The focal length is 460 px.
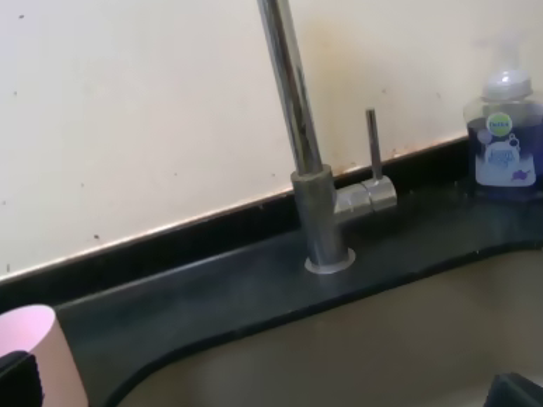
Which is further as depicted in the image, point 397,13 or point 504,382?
point 397,13

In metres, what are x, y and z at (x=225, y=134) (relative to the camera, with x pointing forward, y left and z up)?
(0.476, 0.048, 0.071)

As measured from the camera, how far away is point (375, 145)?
1.382ft

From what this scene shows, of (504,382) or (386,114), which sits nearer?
(504,382)

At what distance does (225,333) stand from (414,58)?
342mm

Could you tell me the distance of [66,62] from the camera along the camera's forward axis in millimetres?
432

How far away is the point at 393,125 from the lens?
0.512m

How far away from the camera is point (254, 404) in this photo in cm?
39.2

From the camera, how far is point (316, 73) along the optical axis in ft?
1.568

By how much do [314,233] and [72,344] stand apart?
0.244 m

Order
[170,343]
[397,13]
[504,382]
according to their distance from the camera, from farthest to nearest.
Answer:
[397,13]
[170,343]
[504,382]

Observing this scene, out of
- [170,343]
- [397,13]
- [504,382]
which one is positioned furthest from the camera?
[397,13]

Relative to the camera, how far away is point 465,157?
20.50 inches

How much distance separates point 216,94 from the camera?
463mm

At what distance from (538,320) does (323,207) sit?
218 millimetres

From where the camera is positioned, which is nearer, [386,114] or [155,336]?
[155,336]

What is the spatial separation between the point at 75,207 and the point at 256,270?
7.90 inches

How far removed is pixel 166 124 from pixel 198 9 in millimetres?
112

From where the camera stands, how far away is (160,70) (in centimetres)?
44.8

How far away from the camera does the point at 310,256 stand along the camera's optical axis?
42.6 centimetres

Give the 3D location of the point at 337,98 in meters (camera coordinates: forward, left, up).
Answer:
(0.491, -0.069, 0.110)

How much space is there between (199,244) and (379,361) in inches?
8.44

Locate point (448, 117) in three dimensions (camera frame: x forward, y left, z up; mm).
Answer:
(521, -197, 96)
